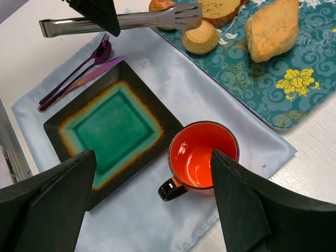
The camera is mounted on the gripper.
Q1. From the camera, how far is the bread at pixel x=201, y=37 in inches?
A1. 16.7 inches.

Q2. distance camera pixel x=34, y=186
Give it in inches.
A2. 3.3 inches.

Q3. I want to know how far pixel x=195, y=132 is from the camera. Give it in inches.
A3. 12.9 inches.

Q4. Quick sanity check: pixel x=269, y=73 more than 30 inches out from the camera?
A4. No.

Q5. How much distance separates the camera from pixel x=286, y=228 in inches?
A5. 2.4 inches.

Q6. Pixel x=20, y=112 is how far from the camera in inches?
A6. 20.7 inches.

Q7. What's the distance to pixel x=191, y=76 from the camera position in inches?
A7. 17.1 inches.

